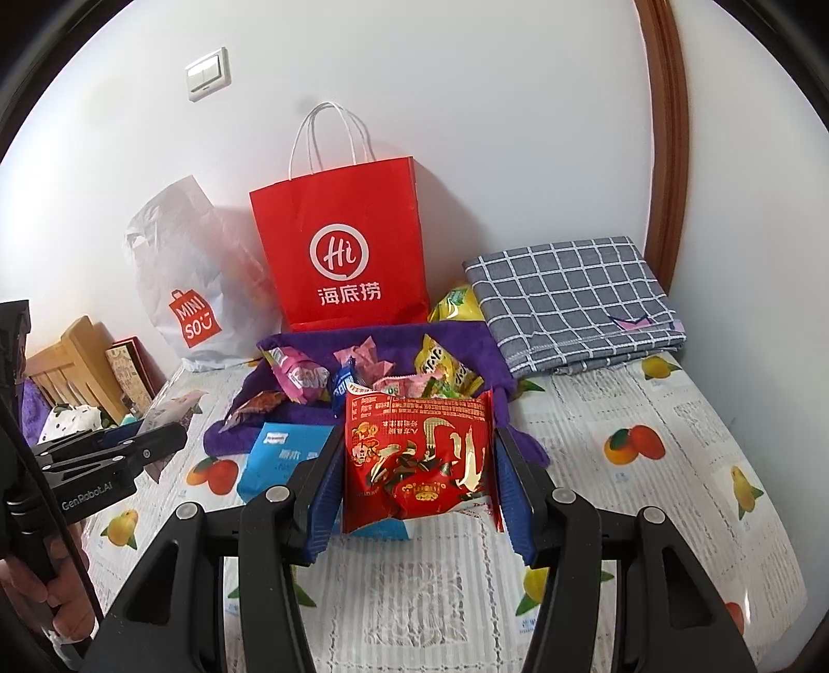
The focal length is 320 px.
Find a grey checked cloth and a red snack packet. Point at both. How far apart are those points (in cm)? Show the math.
Grey checked cloth: pixel (568, 307), depth ≈ 44.1 cm
Red snack packet: pixel (415, 456), depth ≈ 9.4 cm
Gap across the image ≈ 24.4 cm
Depth gap = 44.1 - 9.4 = 34.7 cm
Distance = √(gap across the image² + depth gap²) = √(24.4² + 34.7²) = 42.4 cm
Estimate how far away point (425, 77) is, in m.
0.35
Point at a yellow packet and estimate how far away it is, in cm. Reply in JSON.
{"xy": [459, 305], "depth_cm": 47.2}
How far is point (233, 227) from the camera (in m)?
0.47
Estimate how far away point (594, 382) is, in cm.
37.2
